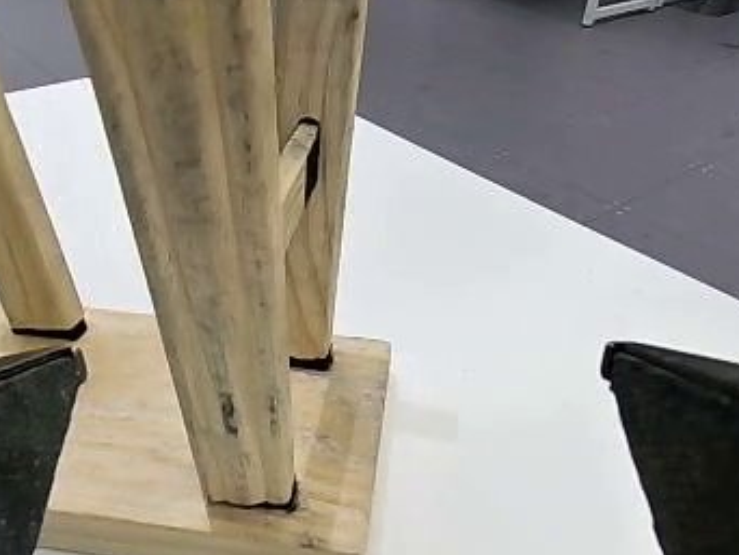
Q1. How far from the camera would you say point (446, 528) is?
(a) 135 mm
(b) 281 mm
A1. b

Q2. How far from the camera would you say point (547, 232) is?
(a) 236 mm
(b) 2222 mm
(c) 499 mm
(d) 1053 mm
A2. c

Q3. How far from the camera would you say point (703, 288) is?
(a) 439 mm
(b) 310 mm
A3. a

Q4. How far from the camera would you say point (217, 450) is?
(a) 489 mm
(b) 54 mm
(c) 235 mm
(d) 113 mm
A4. c

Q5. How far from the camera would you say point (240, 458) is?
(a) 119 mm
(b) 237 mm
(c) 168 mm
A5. b

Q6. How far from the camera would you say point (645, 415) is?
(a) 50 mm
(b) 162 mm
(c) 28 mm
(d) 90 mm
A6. d

